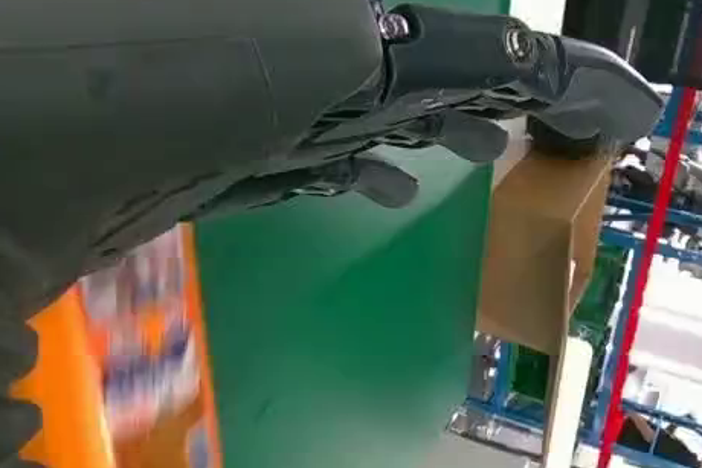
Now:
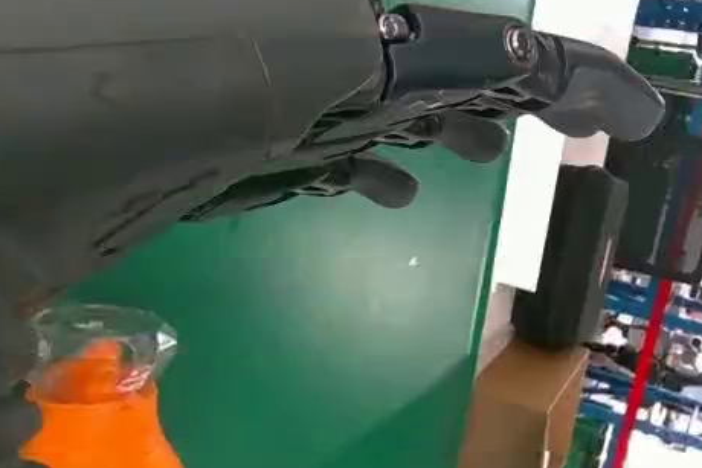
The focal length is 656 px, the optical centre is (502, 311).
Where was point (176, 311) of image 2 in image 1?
hidden
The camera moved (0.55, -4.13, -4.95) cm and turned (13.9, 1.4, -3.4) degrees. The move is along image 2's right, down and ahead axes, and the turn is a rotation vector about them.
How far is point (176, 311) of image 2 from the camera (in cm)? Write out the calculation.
Same point in image 1: hidden, so can't triangulate
Estimated depth ≈ 34.5 cm
